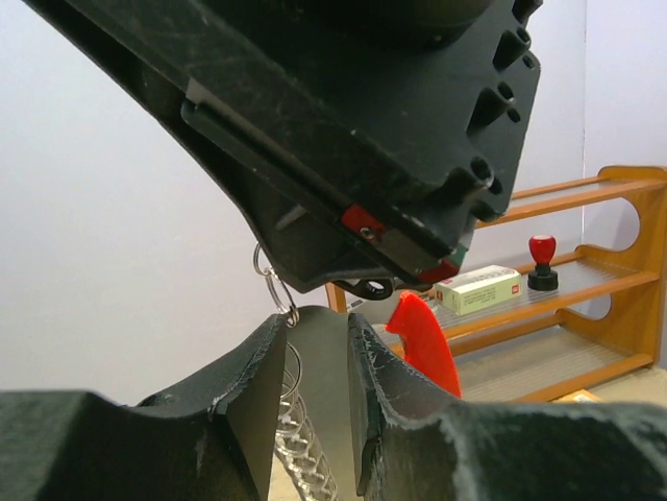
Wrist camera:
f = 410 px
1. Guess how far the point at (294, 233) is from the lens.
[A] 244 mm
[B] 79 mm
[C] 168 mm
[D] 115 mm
[D]
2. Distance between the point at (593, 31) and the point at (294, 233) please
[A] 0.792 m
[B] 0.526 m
[A]
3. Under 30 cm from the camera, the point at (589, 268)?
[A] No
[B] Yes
[A]
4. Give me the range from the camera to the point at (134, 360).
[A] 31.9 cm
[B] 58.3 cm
[B]
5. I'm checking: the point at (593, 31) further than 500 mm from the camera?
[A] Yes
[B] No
[A]
